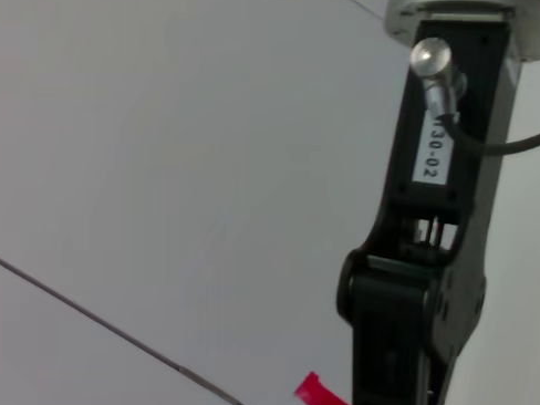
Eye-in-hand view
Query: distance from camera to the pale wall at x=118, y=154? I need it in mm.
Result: 486
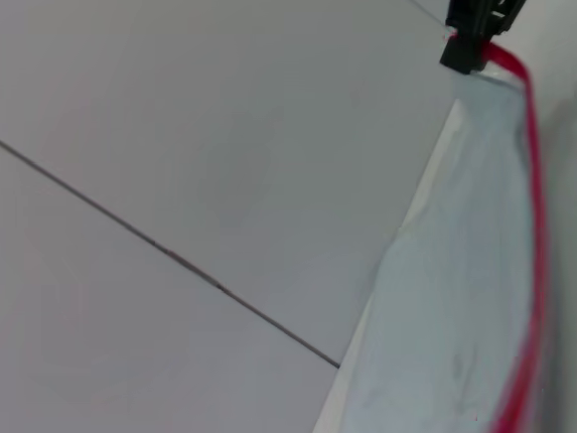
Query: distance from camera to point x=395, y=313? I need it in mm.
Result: 480
